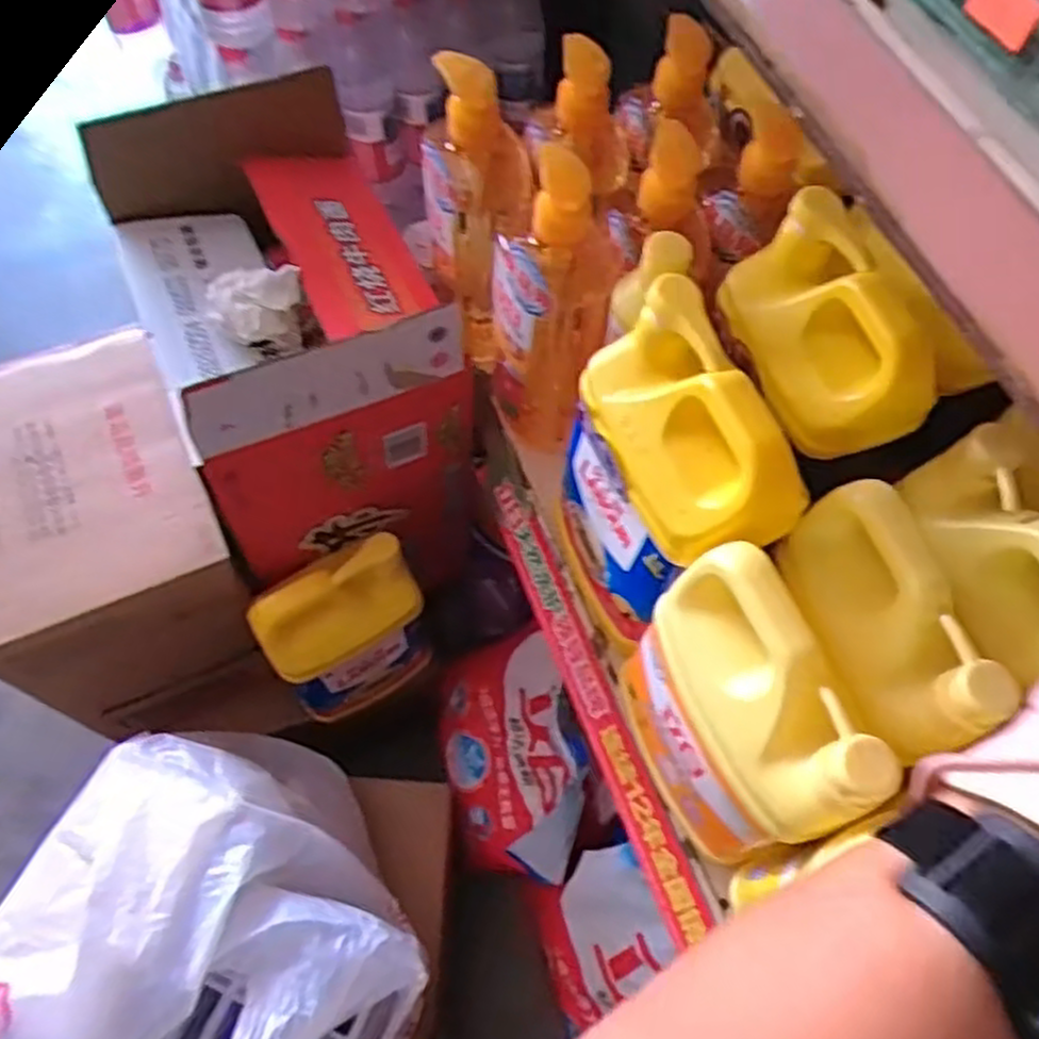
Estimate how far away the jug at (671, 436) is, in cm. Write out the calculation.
Opposite edges: (650, 283), (794, 527)
Physical size ≈ 17.8 cm
Size in the image = √((794 - 650)² + (527 - 283)²) = 283 px
Focal length ≈ 820 px
Distance = focal length · physical size / size in the image = 820 · 17.8 / 283 = 51.6 cm
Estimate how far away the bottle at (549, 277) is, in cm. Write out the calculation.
Opposite edges: (583, 161), (511, 433)
Physical size ≈ 20.8 cm
Size in the image = √((583 - 511)² + (433 - 161)²) = 281 px
Distance = focal length · physical size / size in the image = 820 · 20.8 / 281 = 60.7 cm
